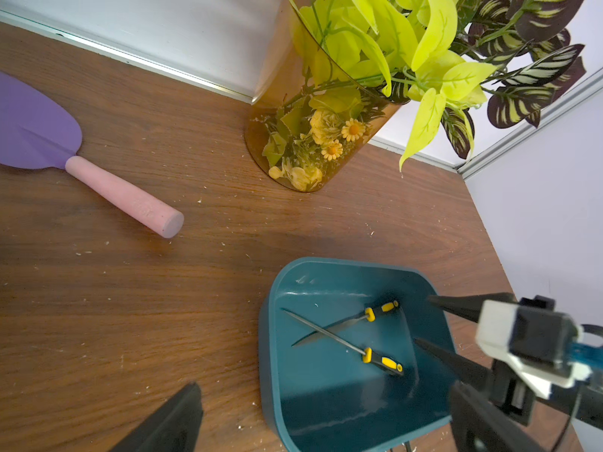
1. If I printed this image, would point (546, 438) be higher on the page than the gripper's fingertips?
no
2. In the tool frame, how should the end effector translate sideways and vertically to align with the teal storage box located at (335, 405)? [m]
right by 0.014 m, down by 0.182 m
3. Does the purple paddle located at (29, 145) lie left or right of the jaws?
left
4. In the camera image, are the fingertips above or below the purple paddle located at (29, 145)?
below
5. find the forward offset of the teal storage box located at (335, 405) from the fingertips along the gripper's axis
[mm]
111 mm
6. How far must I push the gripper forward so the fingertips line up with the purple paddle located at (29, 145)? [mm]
168 mm
